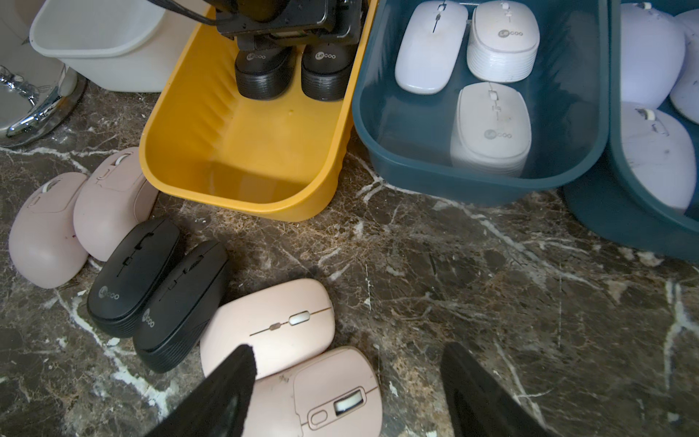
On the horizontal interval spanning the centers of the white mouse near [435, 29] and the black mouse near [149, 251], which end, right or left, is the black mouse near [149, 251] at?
left
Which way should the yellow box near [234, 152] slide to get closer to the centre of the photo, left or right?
right
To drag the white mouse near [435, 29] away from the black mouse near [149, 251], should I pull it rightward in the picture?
yes
